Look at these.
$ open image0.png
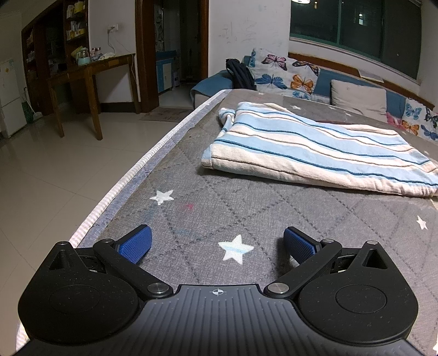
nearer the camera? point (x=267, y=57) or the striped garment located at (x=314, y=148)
The striped garment located at (x=314, y=148).
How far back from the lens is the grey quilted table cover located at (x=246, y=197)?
0.19 m.
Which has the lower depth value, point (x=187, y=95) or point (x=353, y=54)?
Point (x=353, y=54).
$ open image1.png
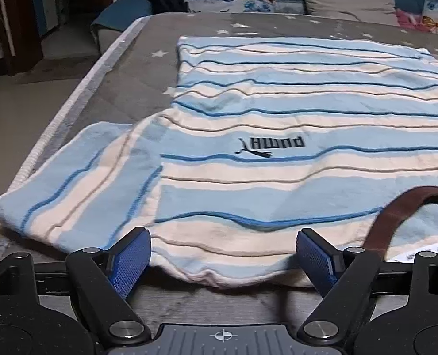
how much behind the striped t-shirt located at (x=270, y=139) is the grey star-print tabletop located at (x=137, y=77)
0.12 m.
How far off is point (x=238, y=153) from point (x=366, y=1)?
1.90 m.
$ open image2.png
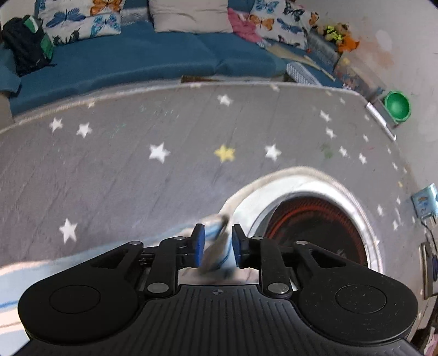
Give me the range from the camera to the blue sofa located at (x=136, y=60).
0.81 m.
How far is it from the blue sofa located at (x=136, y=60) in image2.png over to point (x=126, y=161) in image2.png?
0.86 m.
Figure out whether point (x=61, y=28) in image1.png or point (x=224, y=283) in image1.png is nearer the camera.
Point (x=224, y=283) in image1.png.
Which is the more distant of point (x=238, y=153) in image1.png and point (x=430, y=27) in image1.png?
Point (x=430, y=27) in image1.png.
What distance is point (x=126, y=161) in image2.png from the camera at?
0.22 m.
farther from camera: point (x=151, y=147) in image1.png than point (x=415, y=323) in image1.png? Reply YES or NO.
YES.
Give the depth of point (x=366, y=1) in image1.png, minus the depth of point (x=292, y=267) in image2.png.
1.54 m.
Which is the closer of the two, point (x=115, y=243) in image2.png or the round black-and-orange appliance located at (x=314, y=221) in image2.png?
Point (x=115, y=243) in image2.png.
